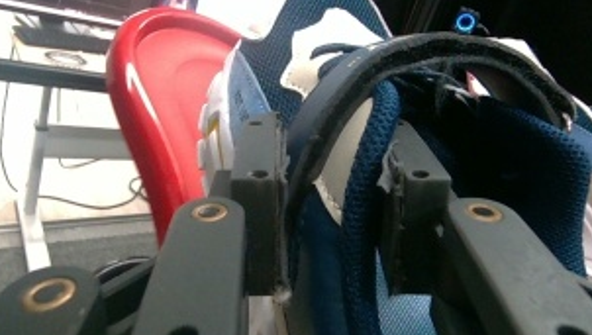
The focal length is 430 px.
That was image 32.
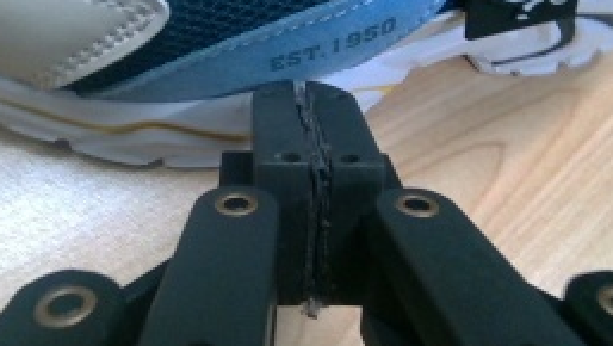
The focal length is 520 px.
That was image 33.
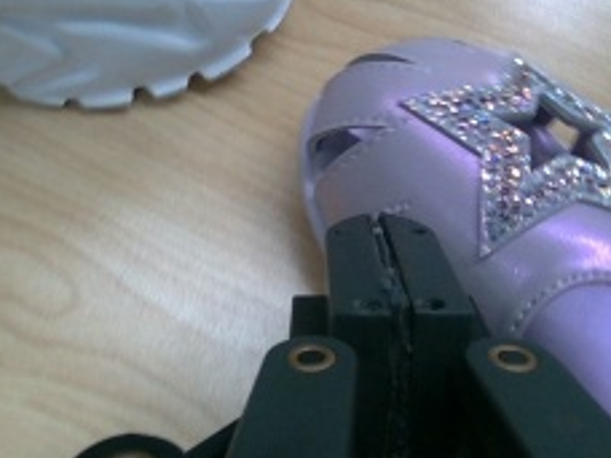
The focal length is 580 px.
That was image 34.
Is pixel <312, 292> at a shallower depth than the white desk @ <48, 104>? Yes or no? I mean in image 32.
yes
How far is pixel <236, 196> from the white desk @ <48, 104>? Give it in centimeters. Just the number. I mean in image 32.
165.2
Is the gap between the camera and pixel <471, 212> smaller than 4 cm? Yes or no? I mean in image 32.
no
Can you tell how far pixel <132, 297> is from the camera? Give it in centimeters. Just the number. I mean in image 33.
6.5
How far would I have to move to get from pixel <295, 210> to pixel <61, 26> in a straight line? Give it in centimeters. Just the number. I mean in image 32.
165.7
